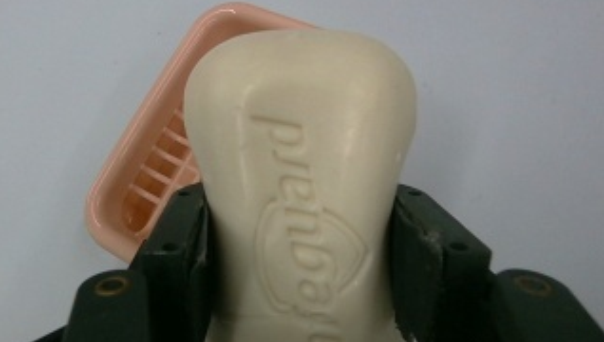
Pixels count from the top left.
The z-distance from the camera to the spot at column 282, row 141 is 8.3 cm.
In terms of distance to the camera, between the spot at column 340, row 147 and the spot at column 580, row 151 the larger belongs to the spot at column 580, row 151.
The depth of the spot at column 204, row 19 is 18.3 cm.
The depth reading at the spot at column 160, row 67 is 22.0 cm.
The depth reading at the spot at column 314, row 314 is 8.0 cm.
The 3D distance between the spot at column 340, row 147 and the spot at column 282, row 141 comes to 1.2 cm.
